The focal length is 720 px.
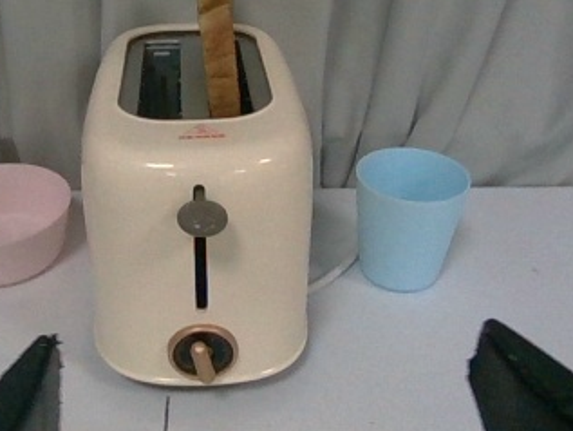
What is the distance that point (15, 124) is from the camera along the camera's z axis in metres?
0.56

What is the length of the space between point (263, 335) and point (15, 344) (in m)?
0.17

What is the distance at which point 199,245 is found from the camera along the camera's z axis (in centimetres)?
36.8

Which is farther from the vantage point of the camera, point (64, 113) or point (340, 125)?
point (340, 125)

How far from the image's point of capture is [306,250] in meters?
0.41

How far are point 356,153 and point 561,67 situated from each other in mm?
169

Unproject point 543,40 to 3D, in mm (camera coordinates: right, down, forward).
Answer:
(192, -133, 572)

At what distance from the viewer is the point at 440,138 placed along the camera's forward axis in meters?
0.61

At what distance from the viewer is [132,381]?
44.0cm

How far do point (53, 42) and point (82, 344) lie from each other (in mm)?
224

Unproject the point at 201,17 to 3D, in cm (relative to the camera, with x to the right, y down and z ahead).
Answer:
(-4.8, -11.2, 40.2)

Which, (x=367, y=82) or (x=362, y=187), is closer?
(x=362, y=187)

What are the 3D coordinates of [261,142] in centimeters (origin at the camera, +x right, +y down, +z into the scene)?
(-1.4, -3.8, 37.0)

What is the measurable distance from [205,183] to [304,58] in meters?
0.22

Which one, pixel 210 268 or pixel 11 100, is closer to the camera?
pixel 210 268

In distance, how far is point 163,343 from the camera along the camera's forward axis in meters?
0.40

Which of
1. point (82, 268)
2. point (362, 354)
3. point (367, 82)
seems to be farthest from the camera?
point (367, 82)

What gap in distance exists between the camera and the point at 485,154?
64.3 centimetres

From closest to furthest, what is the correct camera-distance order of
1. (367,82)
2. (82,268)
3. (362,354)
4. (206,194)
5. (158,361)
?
(206,194), (158,361), (362,354), (82,268), (367,82)

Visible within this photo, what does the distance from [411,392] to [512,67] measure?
274 millimetres

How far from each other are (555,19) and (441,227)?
19.1 cm

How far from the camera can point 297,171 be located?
0.38 metres

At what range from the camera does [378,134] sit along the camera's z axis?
0.60 m
